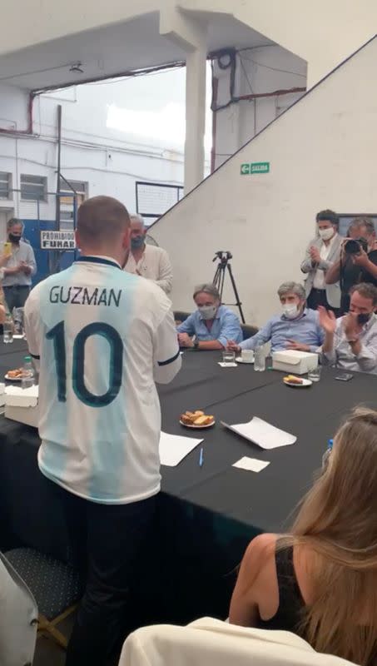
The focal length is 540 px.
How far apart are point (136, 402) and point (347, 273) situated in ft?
12.4

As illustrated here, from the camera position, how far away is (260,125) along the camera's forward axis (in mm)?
7250

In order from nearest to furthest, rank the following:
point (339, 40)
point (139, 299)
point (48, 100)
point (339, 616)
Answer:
1. point (339, 616)
2. point (139, 299)
3. point (339, 40)
4. point (48, 100)

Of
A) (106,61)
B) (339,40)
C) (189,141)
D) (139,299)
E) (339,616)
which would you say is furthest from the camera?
(106,61)

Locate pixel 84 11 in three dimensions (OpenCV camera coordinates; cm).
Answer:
(-117, -362, 609)

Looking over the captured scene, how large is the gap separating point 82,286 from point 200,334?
259 centimetres

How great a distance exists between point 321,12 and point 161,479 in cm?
520

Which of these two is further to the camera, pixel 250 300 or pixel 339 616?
pixel 250 300

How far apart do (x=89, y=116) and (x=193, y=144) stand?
4.57m

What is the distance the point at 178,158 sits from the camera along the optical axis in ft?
38.4

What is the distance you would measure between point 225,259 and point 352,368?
2623mm

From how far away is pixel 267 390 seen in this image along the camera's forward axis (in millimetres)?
2719

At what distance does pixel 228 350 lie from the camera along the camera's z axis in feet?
11.2

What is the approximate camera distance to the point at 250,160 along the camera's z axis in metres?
5.59

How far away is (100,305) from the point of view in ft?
4.75

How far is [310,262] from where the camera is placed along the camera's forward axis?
4977mm

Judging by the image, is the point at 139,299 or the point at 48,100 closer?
the point at 139,299

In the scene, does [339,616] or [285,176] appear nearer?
[339,616]

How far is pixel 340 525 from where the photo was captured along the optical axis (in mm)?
972

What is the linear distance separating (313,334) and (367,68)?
257 cm

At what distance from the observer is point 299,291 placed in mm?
3754

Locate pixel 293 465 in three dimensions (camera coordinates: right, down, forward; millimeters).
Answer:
(348, 441, 1797)

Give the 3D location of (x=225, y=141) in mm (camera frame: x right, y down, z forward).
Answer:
(513, -2685, 7574)
